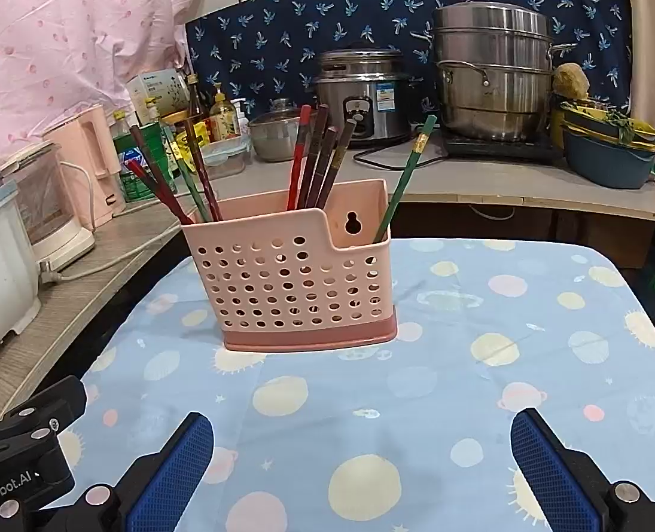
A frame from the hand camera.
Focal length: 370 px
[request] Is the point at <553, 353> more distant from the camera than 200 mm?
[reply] yep
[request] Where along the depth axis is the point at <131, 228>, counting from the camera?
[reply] 603 mm
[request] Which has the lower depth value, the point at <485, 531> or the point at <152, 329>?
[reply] the point at <485, 531>
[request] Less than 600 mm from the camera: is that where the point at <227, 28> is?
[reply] nope
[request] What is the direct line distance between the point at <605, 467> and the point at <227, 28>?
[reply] 1391 mm
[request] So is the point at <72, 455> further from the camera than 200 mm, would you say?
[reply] yep
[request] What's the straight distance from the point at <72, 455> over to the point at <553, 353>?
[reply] 489 mm
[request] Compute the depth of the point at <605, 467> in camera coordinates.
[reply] 185 mm
